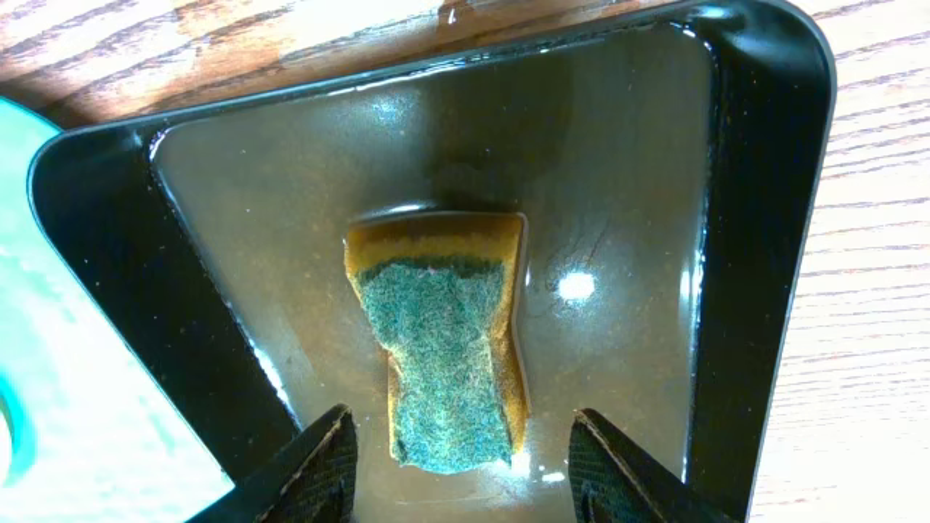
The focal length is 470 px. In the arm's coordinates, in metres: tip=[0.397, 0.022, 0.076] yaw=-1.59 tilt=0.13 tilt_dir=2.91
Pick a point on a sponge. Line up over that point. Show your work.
Sponge: at (430, 262)
Going straight down, the gripper lands at: (466, 286)
Offset right in the picture ≈ -0.011 m
Offset up in the picture ≈ 0.006 m
Picture right, in the arm's axes = (cos(yaw), sin(yaw)) = (cos(-1.59), sin(-1.59)) = (-0.019, -1.000)
Picture up, in the arm's axes = (-sin(yaw), cos(yaw)) = (1.000, -0.019)
Move = offset right × picture right + offset up × picture up = -0.011 × (-0.019, -1.000) + 0.006 × (1.000, -0.019) = (0.006, 0.011) m
Target = tip + move = (0.397, 0.022) + (0.006, 0.011) = (0.403, 0.033) m
Length of the move = √(0.006² + 0.011²) = 0.013 m
Lined up before the move (within 0.02 m)? 0.013 < 0.02, so yes
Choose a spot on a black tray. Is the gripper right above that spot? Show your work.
Black tray: at (108, 218)
Going straight down, the gripper lands at: (466, 286)
Offset right in the picture ≈ -0.105 m
Offset up in the picture ≈ 0.017 m
Picture right, in the arm's axes = (cos(yaw), sin(yaw)) = (cos(-1.59), sin(-1.59)) = (-0.019, -1.000)
Picture up, in the arm's axes = (-sin(yaw), cos(yaw)) = (1.000, -0.019)
Move = offset right × picture right + offset up × picture up = -0.105 × (-0.019, -1.000) + 0.017 × (1.000, -0.019) = (0.019, 0.105) m
Target = tip + move = (0.397, 0.022) + (0.019, 0.105) = (0.416, 0.127) m
Length of the move = √(0.019² + 0.105²) = 0.107 m
Lined up (within 0.02 m)? 0.107 ≥ 0.02, so no
